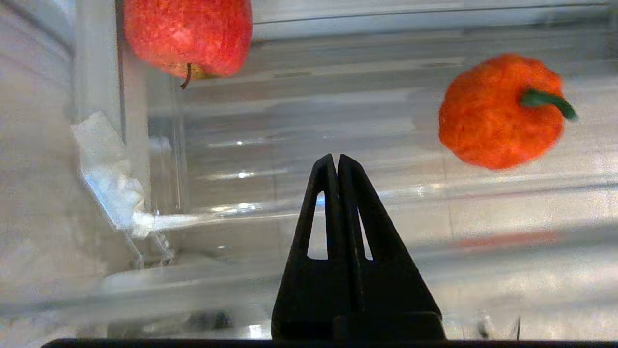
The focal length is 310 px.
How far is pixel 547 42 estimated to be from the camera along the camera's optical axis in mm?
326

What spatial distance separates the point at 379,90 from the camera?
1.037 ft

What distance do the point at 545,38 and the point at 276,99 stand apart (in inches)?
11.44

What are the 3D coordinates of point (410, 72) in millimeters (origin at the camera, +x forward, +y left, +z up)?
(315, -98, 105)

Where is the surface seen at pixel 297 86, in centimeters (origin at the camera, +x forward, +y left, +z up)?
(31.0, 1.6, 8.9)

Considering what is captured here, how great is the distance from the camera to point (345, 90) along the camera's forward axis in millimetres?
314

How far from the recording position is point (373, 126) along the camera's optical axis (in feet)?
1.04

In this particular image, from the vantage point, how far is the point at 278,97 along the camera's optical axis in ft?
1.01

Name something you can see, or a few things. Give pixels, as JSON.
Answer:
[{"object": "orange-red pepper", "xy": [499, 111]}, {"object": "apple", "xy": [188, 34]}]

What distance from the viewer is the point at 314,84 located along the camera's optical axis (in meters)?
0.31

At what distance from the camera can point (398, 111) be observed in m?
0.32

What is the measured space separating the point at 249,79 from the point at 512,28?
10.98 inches

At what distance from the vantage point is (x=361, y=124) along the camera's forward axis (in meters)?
0.32
